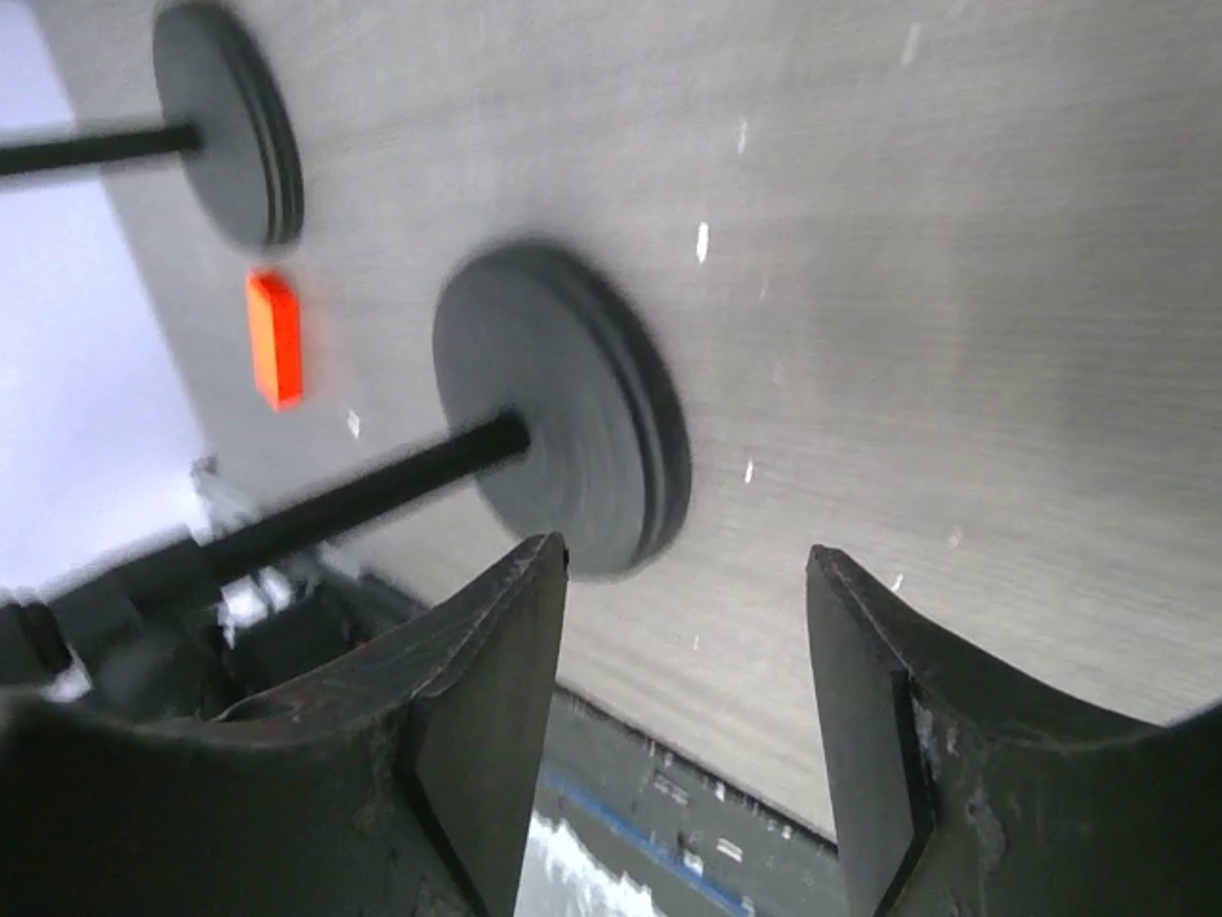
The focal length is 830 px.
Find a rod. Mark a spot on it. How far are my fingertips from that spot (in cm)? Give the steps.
Where the fingertips would meet: pixel (680, 554), depth ≈ 14.9 cm
Rod: pixel (487, 444), depth ≈ 25.6 cm
Ahead = object depth - fingertip depth = 25.6 - 14.9 = 10.7 cm
Right of the fingertips ≈ -6.2 cm
Down from the fingertips ≈ -2.2 cm
Straight-line distance = √(ahead² + right² + down²) = √(10.7² + (-6.2)² + (-2.2)²) = 12.6 cm
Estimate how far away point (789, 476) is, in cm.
21.4
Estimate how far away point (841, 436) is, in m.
0.197
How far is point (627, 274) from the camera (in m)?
0.228
